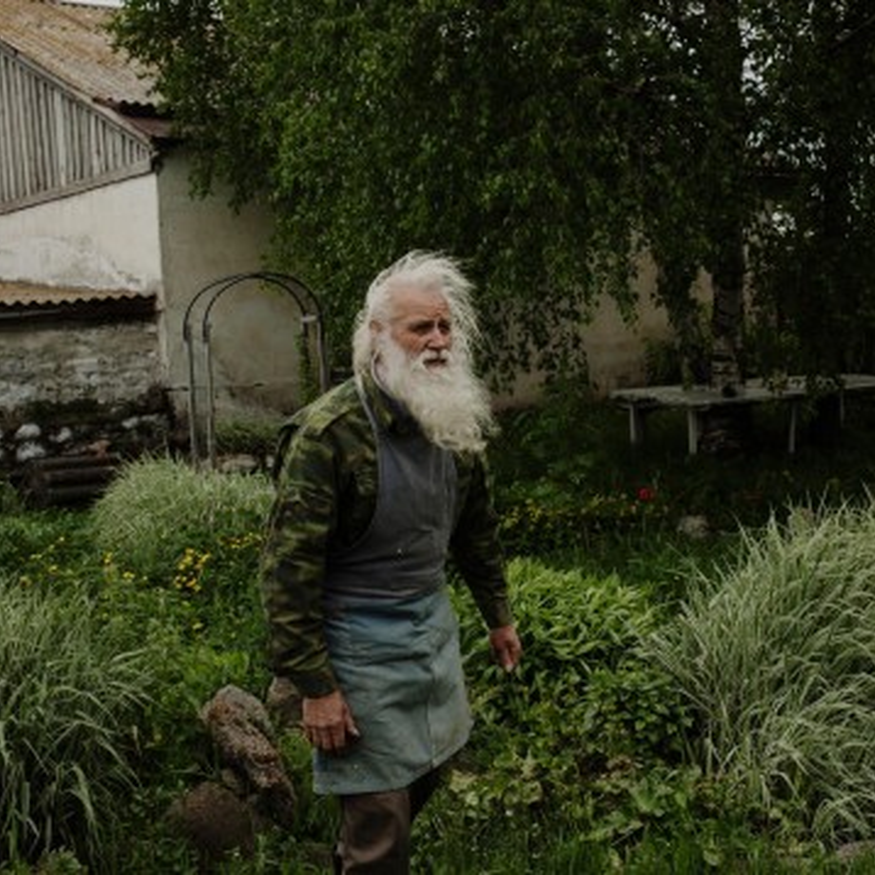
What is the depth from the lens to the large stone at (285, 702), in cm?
556.2
